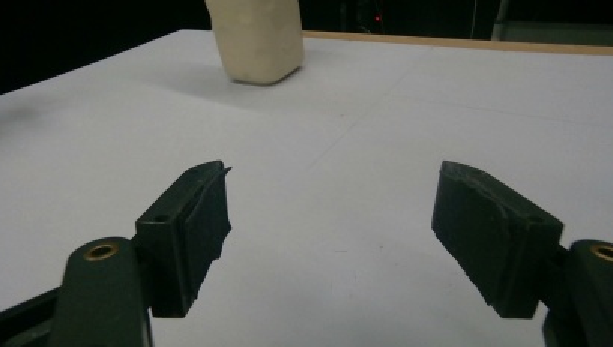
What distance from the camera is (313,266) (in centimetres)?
17.0

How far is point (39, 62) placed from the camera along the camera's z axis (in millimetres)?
669

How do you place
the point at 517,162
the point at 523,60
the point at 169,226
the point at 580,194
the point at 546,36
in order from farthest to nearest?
the point at 546,36, the point at 523,60, the point at 517,162, the point at 580,194, the point at 169,226

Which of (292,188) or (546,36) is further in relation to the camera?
(546,36)

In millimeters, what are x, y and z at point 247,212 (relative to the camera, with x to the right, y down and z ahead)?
(-38, 25, 209)

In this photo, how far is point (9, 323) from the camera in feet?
0.20

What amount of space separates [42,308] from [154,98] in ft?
1.20

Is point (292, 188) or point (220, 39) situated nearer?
point (292, 188)

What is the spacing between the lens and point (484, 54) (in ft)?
1.20

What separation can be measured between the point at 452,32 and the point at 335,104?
4.902 ft

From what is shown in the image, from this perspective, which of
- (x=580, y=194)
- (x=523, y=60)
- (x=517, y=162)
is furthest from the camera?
(x=523, y=60)

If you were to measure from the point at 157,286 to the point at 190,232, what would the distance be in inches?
0.54

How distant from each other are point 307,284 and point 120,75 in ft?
1.48

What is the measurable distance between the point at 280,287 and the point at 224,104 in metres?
0.23

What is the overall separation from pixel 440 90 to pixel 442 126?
0.223 feet

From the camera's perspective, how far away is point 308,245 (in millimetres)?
182

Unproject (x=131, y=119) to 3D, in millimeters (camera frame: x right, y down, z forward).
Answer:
(-186, -57, 345)

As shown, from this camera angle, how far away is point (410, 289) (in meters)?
0.15

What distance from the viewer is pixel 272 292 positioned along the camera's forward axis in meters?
0.16

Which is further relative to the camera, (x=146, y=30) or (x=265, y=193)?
(x=146, y=30)

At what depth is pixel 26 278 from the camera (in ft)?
0.61

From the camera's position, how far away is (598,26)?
1244mm

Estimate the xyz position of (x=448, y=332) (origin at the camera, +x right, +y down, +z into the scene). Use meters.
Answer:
(0.060, 0.067, 0.137)
